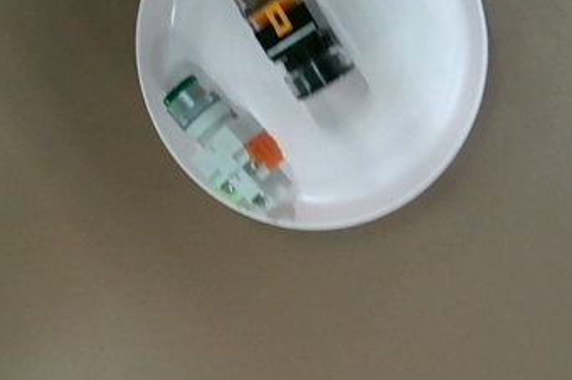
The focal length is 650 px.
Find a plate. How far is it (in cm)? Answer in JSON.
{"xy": [365, 143], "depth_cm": 34.7}
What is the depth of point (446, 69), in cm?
32.2
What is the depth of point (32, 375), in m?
0.47
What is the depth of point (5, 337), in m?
0.47
